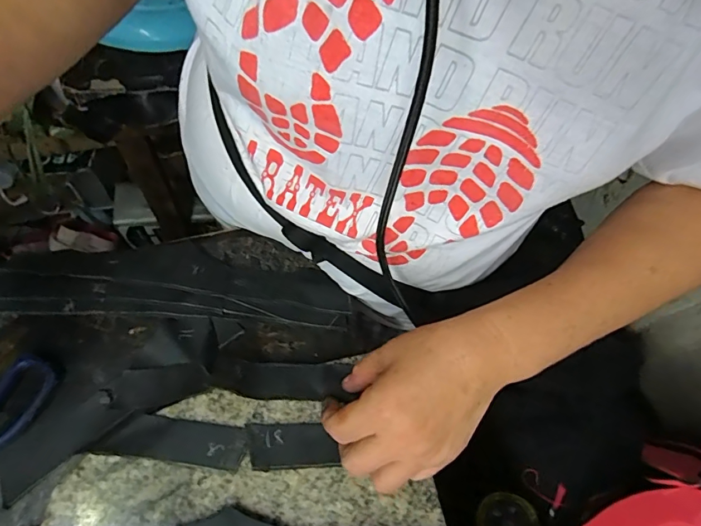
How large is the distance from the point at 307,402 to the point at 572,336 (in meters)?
0.190

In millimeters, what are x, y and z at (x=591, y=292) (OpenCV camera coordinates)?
(149, 18, 276)

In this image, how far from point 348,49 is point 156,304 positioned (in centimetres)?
26.3

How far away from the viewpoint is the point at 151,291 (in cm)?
37.0

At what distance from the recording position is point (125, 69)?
0.586 m

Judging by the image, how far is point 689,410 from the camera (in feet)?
2.016

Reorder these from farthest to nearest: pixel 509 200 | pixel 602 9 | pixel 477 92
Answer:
pixel 509 200, pixel 477 92, pixel 602 9

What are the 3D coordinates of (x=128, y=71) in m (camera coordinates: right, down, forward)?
(-0.293, -0.252, 0.588)

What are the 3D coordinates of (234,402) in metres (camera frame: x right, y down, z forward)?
(-0.087, 0.104, 0.333)

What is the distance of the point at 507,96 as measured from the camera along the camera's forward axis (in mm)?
211

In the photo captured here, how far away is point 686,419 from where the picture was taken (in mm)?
615

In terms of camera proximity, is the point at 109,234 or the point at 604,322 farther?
the point at 109,234

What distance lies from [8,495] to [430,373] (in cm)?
31.1

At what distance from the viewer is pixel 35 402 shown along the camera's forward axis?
1.092ft

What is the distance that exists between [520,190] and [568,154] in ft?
0.106

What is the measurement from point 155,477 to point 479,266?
28.0cm

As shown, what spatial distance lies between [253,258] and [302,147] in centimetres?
16.7

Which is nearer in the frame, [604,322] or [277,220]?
[604,322]

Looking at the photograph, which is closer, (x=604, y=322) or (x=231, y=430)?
(x=604, y=322)

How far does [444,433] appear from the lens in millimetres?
275

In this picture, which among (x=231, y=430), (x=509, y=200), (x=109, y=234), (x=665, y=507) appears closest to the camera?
(x=509, y=200)

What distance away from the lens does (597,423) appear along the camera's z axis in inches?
21.32

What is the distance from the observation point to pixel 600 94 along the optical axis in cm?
19.7
